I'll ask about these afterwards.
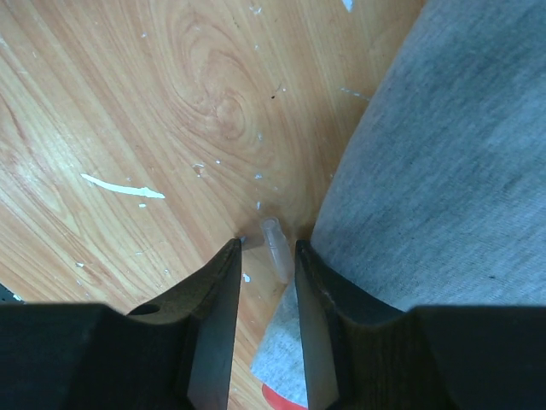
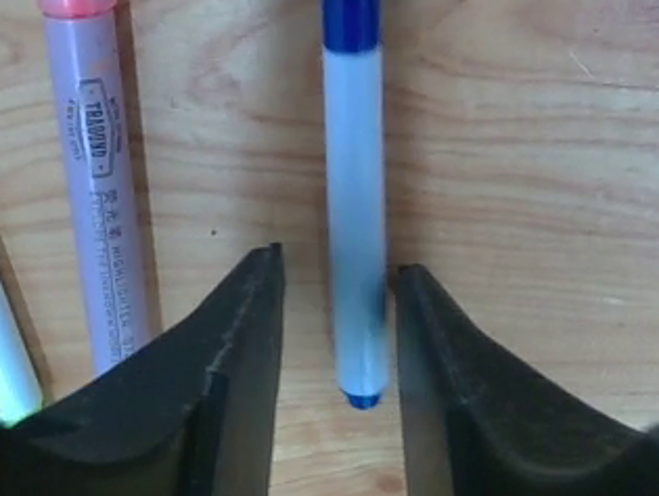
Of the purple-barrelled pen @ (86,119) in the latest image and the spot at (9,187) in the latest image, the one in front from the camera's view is the purple-barrelled pen @ (86,119) in the latest image.
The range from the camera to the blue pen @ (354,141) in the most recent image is 12.9cm.
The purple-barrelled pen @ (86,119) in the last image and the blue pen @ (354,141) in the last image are 4.4cm apart.
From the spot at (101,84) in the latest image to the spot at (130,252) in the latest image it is 3.2cm.
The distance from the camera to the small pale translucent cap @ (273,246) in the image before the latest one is 14.5cm.
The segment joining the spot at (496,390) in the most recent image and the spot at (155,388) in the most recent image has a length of 3.6cm.
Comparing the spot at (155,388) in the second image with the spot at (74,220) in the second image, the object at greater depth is the spot at (74,220) in the second image.
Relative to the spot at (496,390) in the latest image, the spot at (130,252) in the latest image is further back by 5.9cm.
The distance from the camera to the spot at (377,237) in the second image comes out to 14.0cm.
